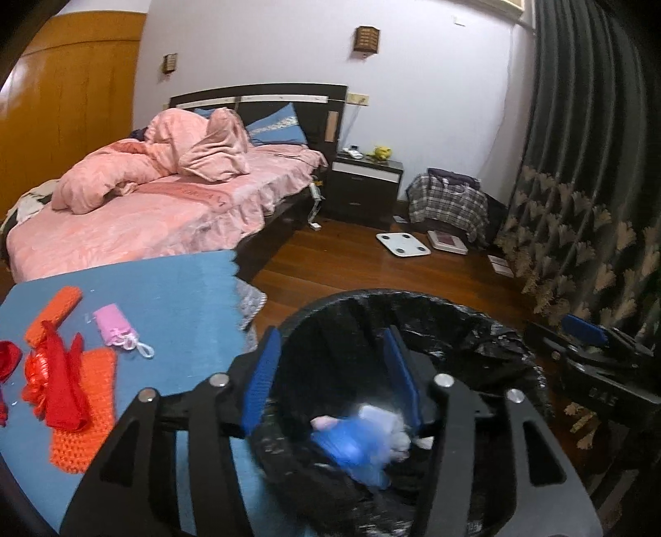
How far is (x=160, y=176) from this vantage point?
952mm

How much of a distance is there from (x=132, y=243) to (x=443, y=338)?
0.719 meters

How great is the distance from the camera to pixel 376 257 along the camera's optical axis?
4.908 ft

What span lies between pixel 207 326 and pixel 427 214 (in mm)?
1782

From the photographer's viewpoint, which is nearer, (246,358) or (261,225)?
(246,358)

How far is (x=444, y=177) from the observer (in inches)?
64.28

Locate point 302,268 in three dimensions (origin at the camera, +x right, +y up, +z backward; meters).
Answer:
(-0.152, 0.015, -1.306)

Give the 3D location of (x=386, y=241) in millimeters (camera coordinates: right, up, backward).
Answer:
(356, 199, -1650)

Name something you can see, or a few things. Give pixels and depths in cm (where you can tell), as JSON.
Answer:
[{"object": "dark nightstand", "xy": [364, 186], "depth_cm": 167.6}, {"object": "white scale", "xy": [403, 244], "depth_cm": 164.1}, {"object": "pink bed", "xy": [165, 207], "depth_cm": 68.6}, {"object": "pink pouch", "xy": [112, 331]}, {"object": "blue-covered table", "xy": [174, 298], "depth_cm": 29.9}, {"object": "curtain", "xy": [587, 165]}]

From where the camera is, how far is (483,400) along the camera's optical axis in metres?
0.063

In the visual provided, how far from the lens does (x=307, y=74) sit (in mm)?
1640

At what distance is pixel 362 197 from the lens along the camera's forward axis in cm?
172.2

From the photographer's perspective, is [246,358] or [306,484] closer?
[246,358]

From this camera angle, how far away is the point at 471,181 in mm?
1622

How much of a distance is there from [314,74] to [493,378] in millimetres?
2259

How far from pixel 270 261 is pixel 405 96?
161.3 centimetres

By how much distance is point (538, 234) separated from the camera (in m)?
1.178

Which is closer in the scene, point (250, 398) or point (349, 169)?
point (250, 398)
